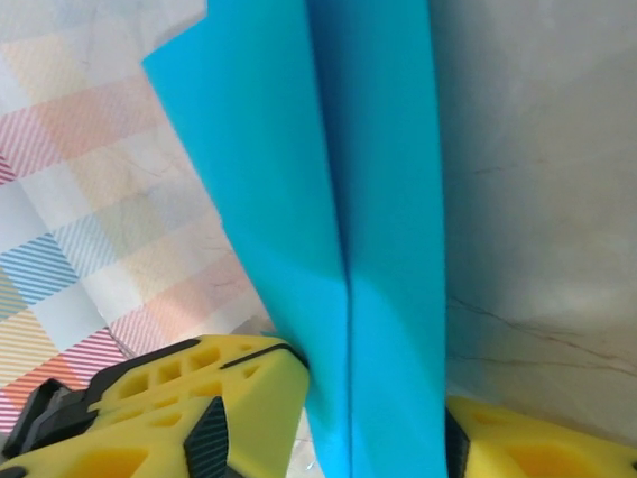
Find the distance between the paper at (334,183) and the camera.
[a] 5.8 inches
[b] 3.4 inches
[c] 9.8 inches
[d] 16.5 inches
[b] 3.4 inches
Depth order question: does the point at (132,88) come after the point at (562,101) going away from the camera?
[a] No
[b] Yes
[b] Yes
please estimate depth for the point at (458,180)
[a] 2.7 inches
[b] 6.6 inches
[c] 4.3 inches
[a] 2.7 inches
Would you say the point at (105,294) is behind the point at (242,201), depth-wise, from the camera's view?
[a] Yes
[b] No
[a] Yes
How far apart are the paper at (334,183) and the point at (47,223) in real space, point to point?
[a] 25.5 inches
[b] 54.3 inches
[a] 25.5 inches
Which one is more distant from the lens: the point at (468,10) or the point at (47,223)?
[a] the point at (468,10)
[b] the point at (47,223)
[b] the point at (47,223)
